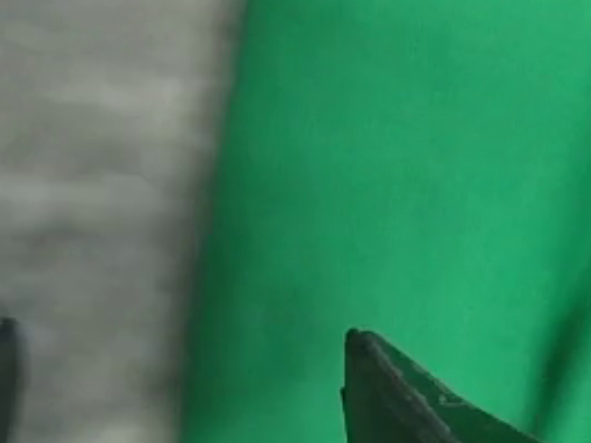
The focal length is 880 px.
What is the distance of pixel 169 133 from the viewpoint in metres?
0.15

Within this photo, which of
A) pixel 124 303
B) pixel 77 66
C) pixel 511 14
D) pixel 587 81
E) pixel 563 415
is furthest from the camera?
pixel 563 415

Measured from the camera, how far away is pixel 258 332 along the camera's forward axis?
0.17 m

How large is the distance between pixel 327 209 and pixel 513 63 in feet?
0.17

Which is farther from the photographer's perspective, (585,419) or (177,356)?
(585,419)

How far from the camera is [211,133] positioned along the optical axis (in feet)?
0.51

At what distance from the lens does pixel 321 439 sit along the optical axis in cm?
18.5

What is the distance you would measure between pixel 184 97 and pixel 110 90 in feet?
0.05

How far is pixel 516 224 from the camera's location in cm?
20.4

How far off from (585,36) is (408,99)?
49mm

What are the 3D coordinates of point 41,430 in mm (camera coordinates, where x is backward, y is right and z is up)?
(-160, -48, -39)

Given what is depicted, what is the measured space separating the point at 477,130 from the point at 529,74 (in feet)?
0.05

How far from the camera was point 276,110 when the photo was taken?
157 mm

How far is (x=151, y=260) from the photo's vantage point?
0.16 meters

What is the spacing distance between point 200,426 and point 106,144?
0.197 ft

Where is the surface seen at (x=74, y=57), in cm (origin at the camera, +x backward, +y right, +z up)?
(-13.7, -3.5, 2.6)

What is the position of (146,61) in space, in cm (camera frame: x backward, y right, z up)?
(-14.4, -2.5, 2.7)

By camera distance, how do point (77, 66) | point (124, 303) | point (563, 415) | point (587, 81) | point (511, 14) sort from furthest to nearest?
point (563, 415) > point (587, 81) > point (511, 14) > point (124, 303) > point (77, 66)

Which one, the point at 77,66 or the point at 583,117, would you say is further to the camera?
the point at 583,117

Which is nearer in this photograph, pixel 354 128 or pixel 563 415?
pixel 354 128

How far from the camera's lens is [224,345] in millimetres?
166

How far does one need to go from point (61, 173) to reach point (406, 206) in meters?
0.07

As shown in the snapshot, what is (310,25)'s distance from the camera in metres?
0.15
